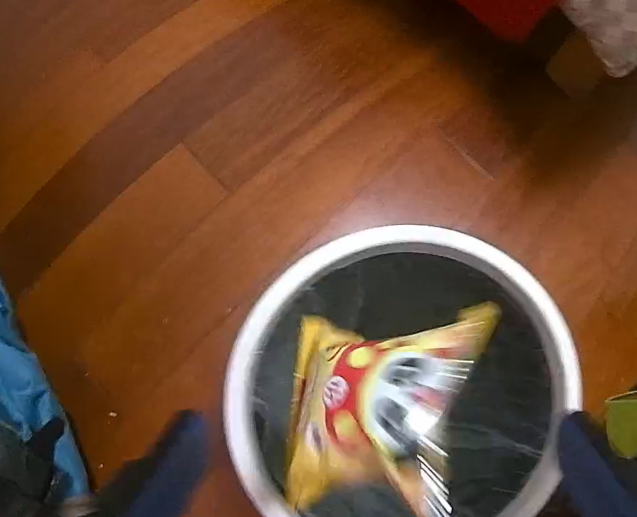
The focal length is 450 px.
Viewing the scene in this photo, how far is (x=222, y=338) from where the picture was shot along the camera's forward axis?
55.6 cm

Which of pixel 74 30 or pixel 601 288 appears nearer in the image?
pixel 601 288

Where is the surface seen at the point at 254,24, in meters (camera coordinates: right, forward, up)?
(-0.123, 0.696, 0.406)

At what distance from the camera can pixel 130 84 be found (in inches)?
25.89

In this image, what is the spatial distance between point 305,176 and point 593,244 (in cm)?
46.3

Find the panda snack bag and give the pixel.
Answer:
(370, 376)

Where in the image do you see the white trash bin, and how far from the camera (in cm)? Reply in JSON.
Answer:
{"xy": [243, 376], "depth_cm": 27.5}

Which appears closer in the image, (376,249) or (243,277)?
(376,249)

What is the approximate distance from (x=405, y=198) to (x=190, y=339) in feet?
1.152

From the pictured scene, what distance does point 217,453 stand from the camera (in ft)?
1.689

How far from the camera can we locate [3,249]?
0.576 meters

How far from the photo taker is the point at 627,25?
1.406 feet

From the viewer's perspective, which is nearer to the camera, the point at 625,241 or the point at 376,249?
the point at 376,249

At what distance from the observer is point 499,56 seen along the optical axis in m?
0.701

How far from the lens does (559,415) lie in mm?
280

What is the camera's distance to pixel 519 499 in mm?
269

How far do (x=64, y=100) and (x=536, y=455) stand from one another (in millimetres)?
830

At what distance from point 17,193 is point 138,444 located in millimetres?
439

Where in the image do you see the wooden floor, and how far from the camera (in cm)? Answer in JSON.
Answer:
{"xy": [160, 123], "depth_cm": 63.8}

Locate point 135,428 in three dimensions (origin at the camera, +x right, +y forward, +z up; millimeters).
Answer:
(-247, 519, -215)
